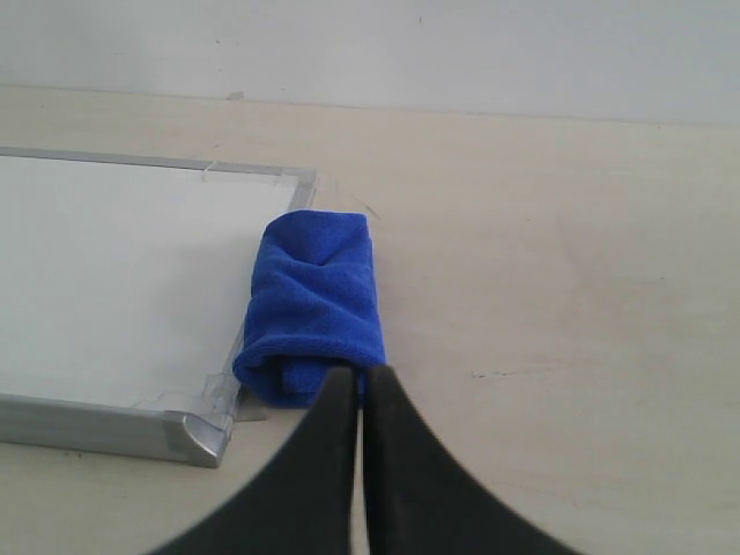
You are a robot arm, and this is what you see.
between the whiteboard at (x=104, y=279) and the blue cloth at (x=313, y=312) which is further from camera -> whiteboard
nearer the camera? the point at (x=480, y=170) or the point at (x=228, y=458) -> point at (x=228, y=458)
is the point at (x=360, y=45) behind the point at (x=172, y=414) depth-wise -> yes
How far back from the lens is the point at (x=577, y=179) in centimetres? -> 53.3
Looking at this photo, what's the depth of the point at (x=735, y=141) in centimetres? -> 60.0
Depth reading at the point at (x=532, y=458) in centimetres? -> 29.6
